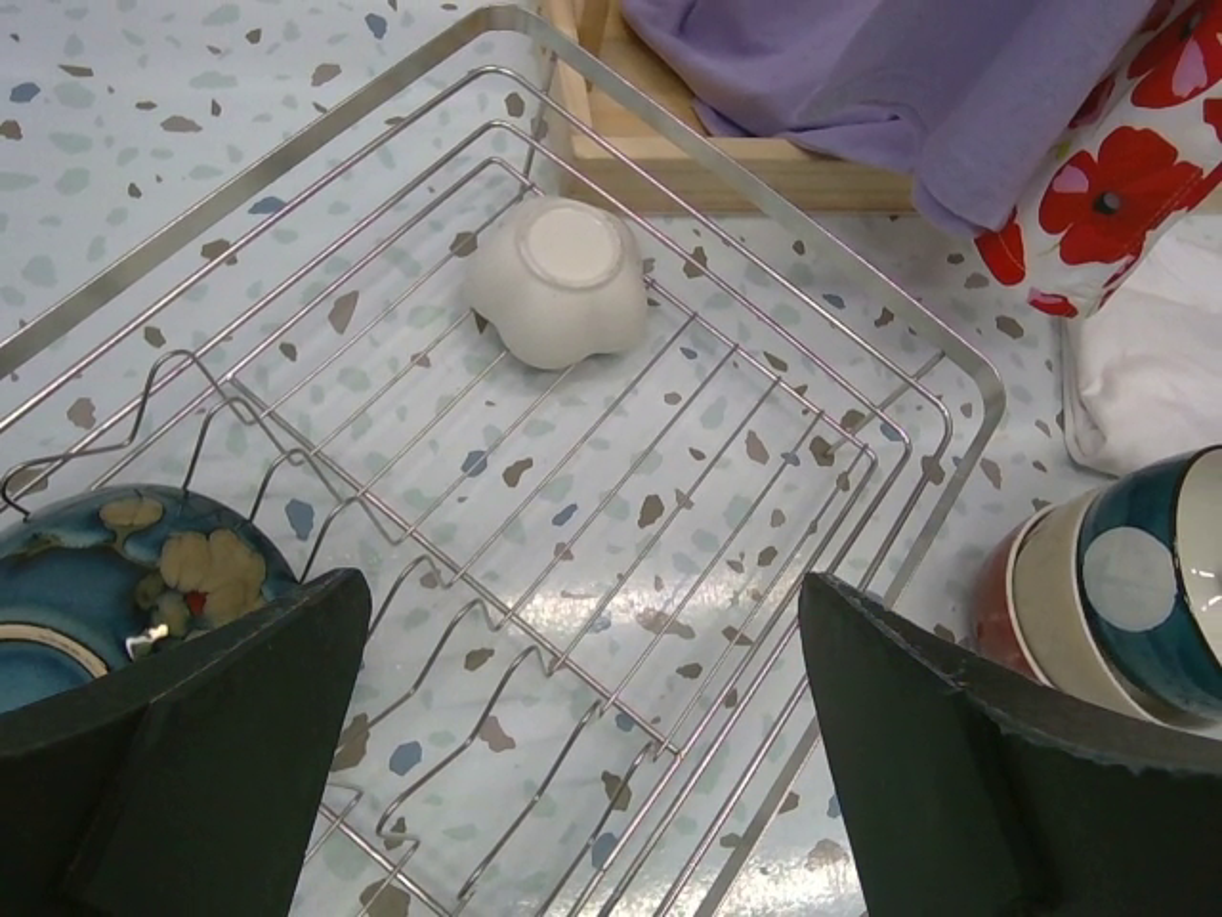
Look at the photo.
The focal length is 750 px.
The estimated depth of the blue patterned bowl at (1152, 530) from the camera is 29.2 cm.
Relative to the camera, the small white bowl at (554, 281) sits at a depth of 35.9 cm.
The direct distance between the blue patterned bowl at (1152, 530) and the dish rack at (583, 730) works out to 25.7 cm.
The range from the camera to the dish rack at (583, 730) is 35.3 cm.
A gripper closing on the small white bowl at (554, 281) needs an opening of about 9.2 cm.
